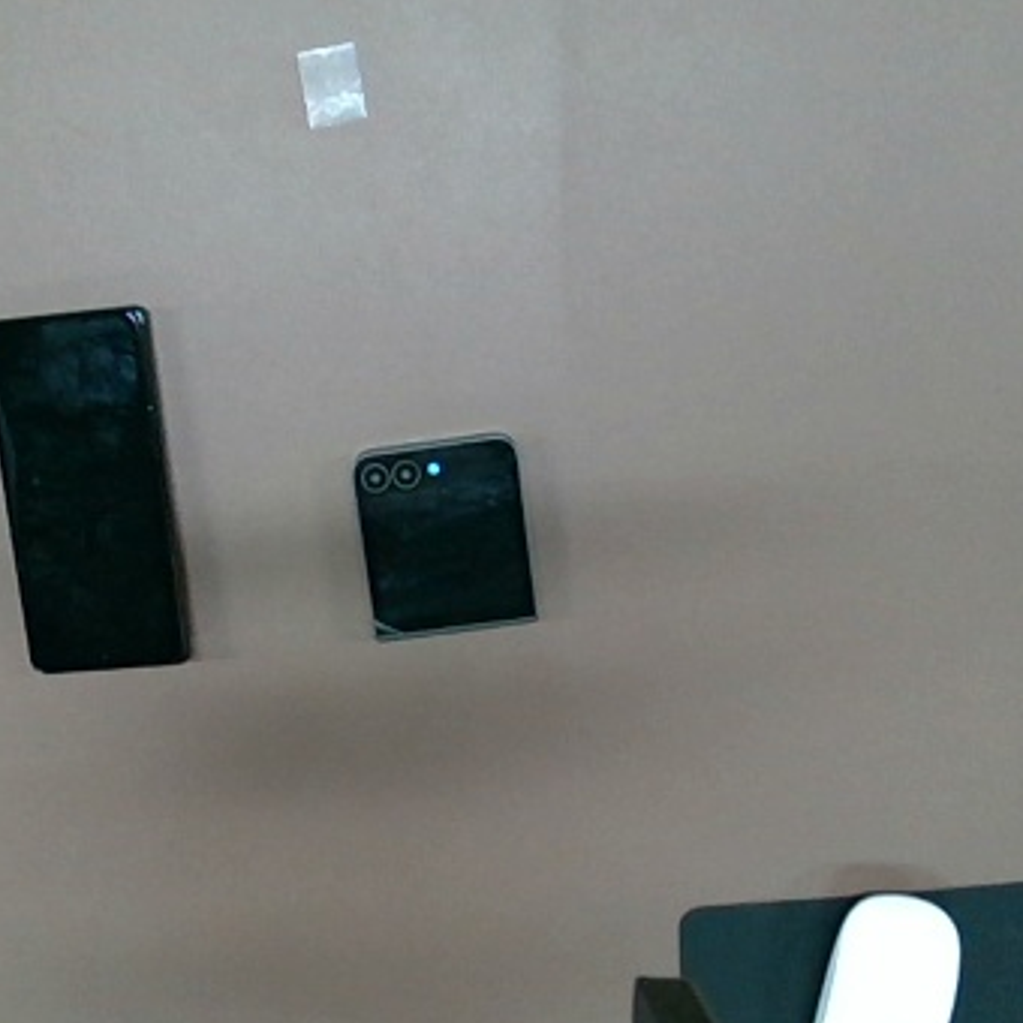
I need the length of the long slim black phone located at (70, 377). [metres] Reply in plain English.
The maximum extent of the long slim black phone located at (70, 377) is roughly 0.154 m.
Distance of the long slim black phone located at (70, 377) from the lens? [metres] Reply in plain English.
The long slim black phone located at (70, 377) is at a depth of 0.496 m.
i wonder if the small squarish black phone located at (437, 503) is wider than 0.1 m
nope
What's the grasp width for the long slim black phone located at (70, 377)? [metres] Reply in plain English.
The span of the long slim black phone located at (70, 377) from edge to edge is 0.071 m.
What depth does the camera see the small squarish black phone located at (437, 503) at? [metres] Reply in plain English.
The distance from the camera to the small squarish black phone located at (437, 503) is 0.500 m.
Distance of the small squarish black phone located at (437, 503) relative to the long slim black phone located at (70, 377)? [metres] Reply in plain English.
The distance of the long slim black phone located at (70, 377) from the small squarish black phone located at (437, 503) is about 0.165 m.
